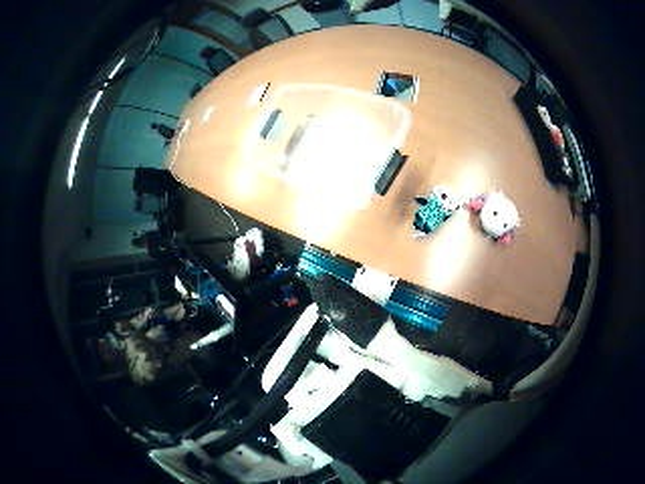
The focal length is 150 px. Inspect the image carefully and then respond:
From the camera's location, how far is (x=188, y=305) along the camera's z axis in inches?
31.54

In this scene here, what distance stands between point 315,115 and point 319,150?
145 mm

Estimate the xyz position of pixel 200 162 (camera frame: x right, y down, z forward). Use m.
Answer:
(-0.965, -0.615, 0.948)

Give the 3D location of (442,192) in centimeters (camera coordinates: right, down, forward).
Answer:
(31.3, -11.6, 31.0)

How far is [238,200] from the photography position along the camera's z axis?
72.6 centimetres

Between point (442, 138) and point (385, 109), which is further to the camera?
point (442, 138)

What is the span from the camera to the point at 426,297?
0.43 m

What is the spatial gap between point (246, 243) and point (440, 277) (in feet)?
4.59

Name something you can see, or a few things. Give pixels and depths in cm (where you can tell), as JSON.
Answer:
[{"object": "orange worktop", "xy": [474, 122]}, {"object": "clear container", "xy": [337, 136]}, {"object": "teal toy", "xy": [436, 210], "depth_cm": 33.2}]

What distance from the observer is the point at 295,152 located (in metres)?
0.54

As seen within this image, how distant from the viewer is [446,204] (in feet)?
1.01

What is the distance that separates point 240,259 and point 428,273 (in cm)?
144.4

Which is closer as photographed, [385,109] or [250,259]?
[385,109]

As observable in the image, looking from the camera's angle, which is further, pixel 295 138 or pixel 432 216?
pixel 295 138

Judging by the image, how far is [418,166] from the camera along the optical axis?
0.39 metres

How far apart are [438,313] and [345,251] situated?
1.352 feet

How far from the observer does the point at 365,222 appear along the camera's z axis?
1.551 ft

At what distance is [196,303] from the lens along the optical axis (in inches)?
32.12
